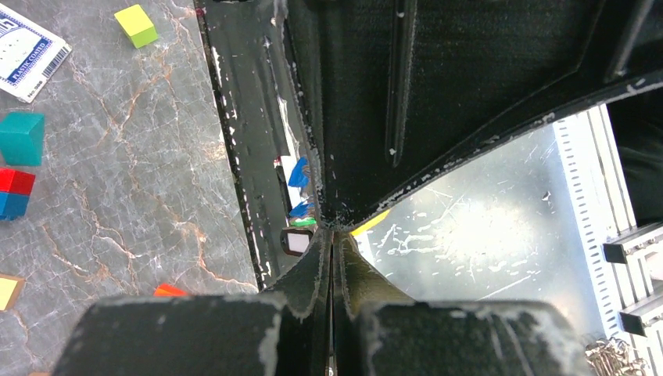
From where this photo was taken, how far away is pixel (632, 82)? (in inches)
2.4
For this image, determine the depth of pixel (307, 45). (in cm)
7.6
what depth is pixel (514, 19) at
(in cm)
6.6
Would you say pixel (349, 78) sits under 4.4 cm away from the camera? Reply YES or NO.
NO
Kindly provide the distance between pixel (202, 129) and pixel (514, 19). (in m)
0.340
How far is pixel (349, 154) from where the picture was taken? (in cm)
9.2
